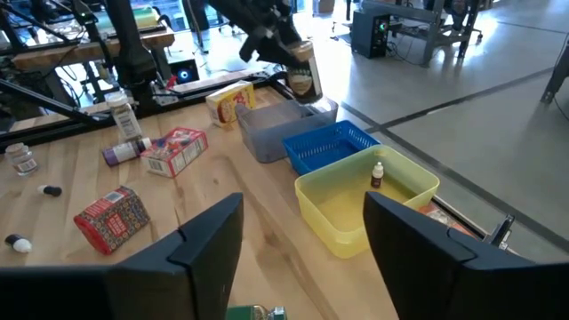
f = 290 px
What distance lies between the tiny bottle at [378, 174] and the tips of the gripper, in centimetres?

40.5 centimetres

